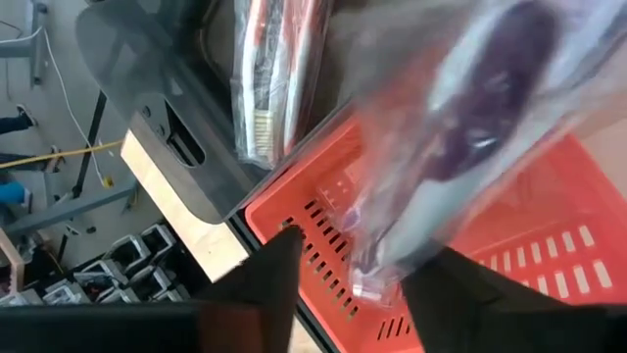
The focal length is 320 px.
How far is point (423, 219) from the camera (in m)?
0.091
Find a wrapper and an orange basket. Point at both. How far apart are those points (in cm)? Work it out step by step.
Wrapper: pixel (279, 25), depth ≈ 14.8 cm
Orange basket: pixel (547, 233), depth ≈ 15.2 cm
Difference in the image plane ≈ 16.2 cm
Depth difference = 15.2 - 14.8 = 0.4 cm
Total distance = √(difference in the image plane² + depth difference²) = √(16.2² + 0.4²) = 16.2 cm
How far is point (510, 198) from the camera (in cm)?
16.1
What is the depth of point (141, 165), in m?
0.342
